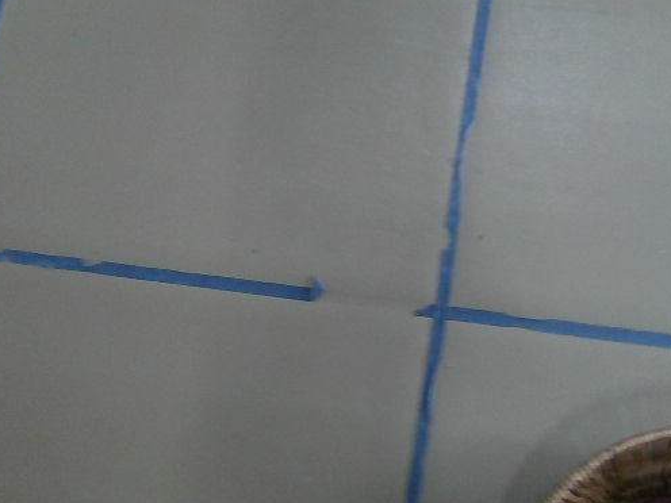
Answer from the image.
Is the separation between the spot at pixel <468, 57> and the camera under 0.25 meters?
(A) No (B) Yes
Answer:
(A) No
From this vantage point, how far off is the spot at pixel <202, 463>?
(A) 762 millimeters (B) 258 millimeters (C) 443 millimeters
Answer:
(C) 443 millimeters
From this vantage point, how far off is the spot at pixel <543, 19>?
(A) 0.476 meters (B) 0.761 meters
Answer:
(A) 0.476 meters
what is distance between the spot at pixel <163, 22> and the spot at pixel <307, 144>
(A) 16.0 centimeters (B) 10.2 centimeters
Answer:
(A) 16.0 centimeters
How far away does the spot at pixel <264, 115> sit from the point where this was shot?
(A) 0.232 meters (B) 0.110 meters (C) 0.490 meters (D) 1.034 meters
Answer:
(C) 0.490 meters
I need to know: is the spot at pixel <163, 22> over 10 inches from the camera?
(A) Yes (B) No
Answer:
(A) Yes
